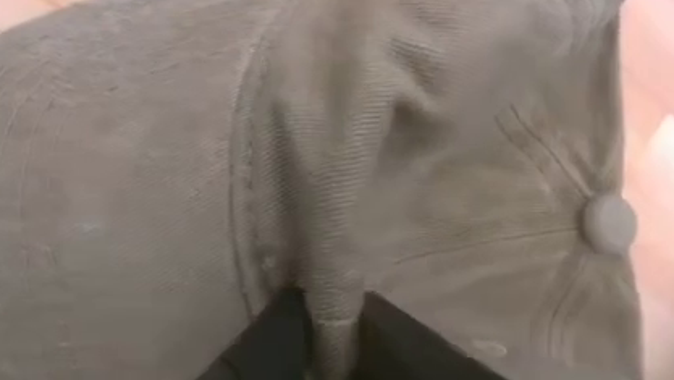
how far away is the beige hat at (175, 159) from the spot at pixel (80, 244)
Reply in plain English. The distance of the spot at pixel (80, 244) from the beige hat at (175, 159) is about 0.029 meters.
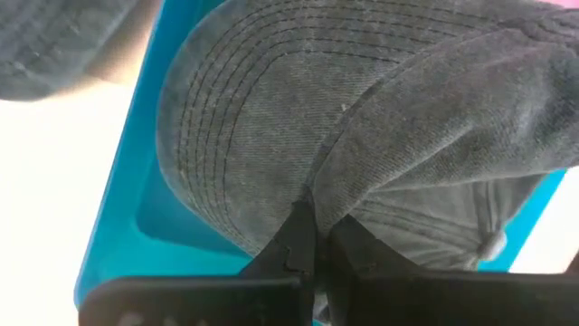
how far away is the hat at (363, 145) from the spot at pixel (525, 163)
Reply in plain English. The distance of the spot at pixel (525, 163) from the hat at (363, 145) is about 0.056 meters.
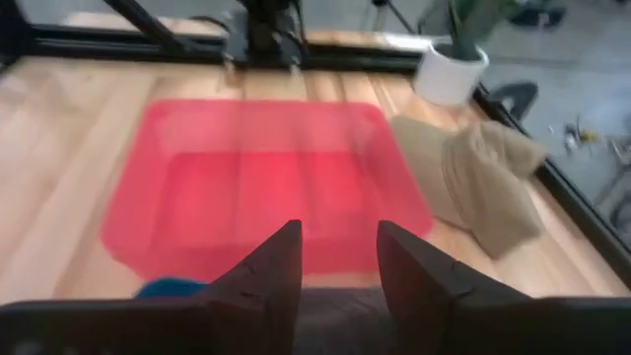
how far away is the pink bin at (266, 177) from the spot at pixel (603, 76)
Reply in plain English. The distance of the spot at pixel (603, 76) from the pink bin at (266, 177) is about 3.640 meters.
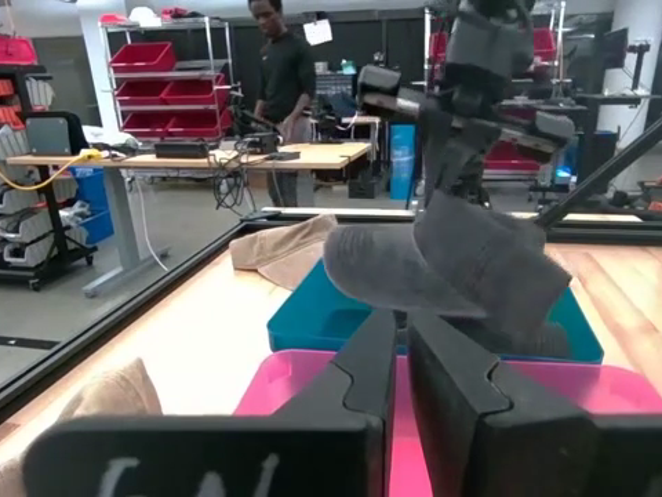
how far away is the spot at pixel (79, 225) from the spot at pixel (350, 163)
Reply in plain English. The distance of the spot at pixel (350, 163) from the spot at pixel (79, 225) is about 2.042 meters.
